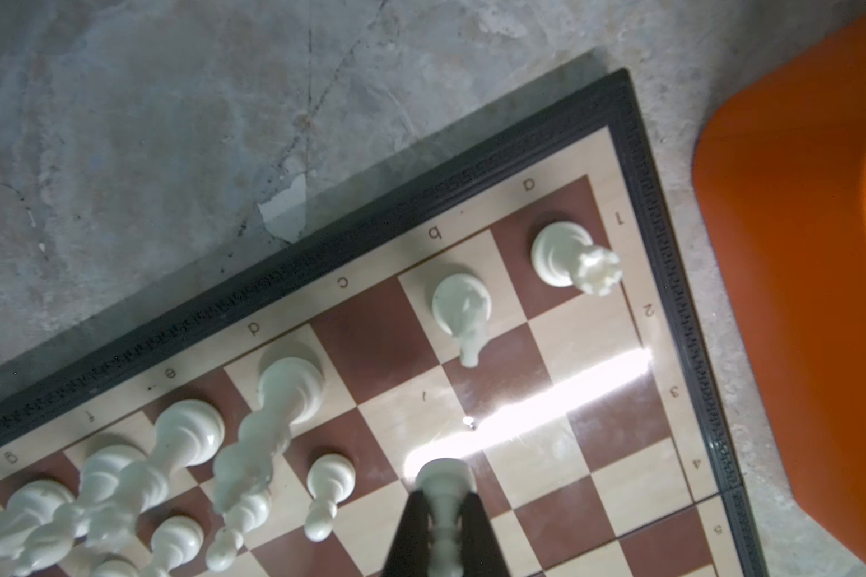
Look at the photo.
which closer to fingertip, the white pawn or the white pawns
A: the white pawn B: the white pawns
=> A
